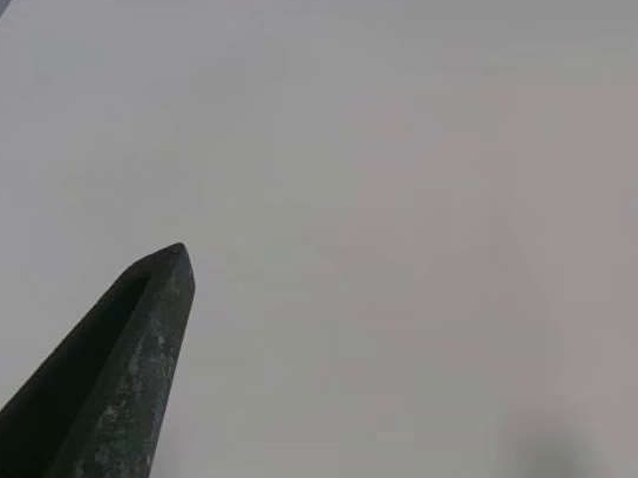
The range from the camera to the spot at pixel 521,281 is 22 cm.
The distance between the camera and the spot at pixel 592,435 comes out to 18 cm.
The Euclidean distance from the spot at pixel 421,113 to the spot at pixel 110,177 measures 13 cm.
